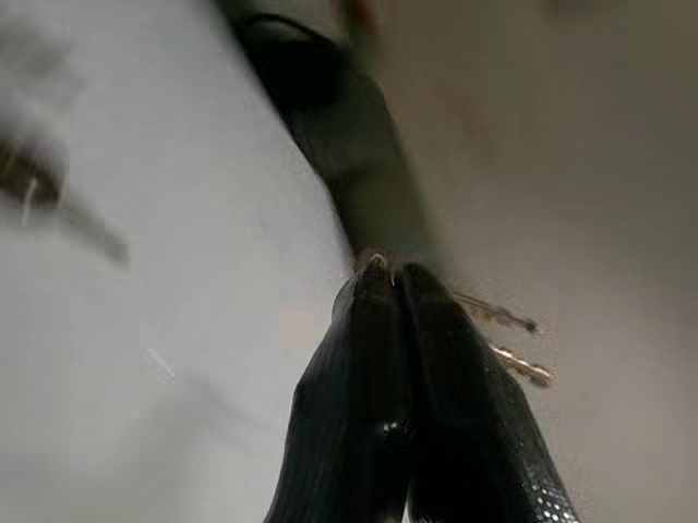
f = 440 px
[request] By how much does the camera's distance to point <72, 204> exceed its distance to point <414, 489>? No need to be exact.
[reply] The gap is 12 cm.
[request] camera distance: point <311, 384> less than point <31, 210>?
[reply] yes
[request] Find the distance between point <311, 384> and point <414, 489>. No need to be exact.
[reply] About 2 cm, straight-line.
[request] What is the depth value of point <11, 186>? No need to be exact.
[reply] 16 cm.
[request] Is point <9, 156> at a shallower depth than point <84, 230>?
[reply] yes
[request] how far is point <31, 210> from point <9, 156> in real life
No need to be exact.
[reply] Close to 2 cm.
